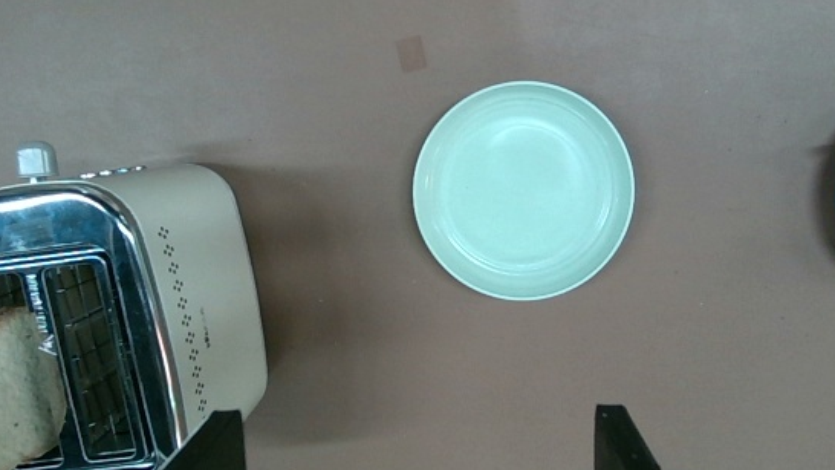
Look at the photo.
On a round trip from its current spot to the toaster and back, does the gripper's return leg head left in the camera view?
No
Would the toaster have to move rightward in the picture to reach its centre?
Yes
